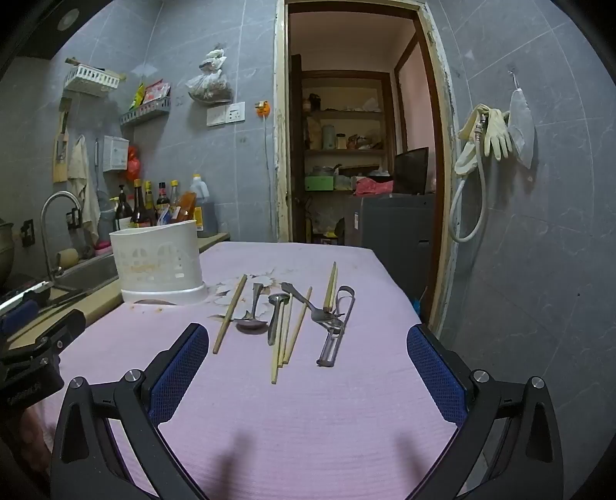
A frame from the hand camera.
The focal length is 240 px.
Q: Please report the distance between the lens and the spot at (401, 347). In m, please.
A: 0.235
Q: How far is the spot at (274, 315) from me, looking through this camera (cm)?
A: 32.2
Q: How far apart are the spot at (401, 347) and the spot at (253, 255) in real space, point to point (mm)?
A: 437
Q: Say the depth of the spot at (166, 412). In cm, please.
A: 6.0
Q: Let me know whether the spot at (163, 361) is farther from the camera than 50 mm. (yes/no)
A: Yes.
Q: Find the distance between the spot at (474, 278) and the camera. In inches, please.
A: 33.0
